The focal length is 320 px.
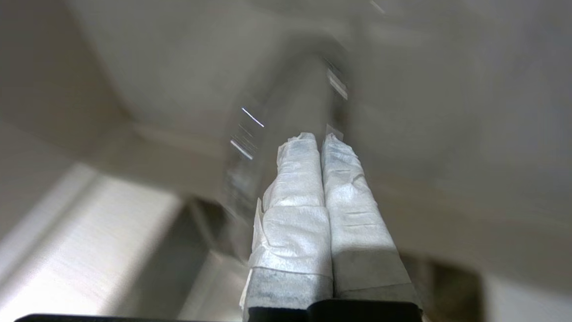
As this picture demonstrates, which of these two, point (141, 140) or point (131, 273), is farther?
point (141, 140)

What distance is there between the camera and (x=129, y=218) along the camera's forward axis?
22.88 inches

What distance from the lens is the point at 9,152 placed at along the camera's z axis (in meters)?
0.479

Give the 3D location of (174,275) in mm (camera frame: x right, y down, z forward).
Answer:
(-204, 208, 569)

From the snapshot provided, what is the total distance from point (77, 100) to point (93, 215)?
21.3cm

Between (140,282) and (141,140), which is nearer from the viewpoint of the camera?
(140,282)

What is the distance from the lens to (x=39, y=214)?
1.753ft

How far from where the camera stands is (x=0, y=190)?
47.6 cm

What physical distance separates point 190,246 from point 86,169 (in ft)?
0.820

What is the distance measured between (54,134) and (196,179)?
25.3 cm

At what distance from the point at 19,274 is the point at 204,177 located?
332 millimetres

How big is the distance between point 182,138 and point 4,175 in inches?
11.85

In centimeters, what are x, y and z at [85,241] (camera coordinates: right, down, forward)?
(-35.4, 14.3, 55.0)

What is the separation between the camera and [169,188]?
62.8 cm

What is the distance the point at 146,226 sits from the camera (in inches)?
22.32

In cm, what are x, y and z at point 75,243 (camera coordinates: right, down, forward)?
(-37.1, 14.5, 54.9)

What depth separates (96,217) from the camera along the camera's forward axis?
586 millimetres

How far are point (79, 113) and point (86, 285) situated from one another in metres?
0.303

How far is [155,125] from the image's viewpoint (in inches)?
26.88

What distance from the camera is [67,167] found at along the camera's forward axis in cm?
57.3
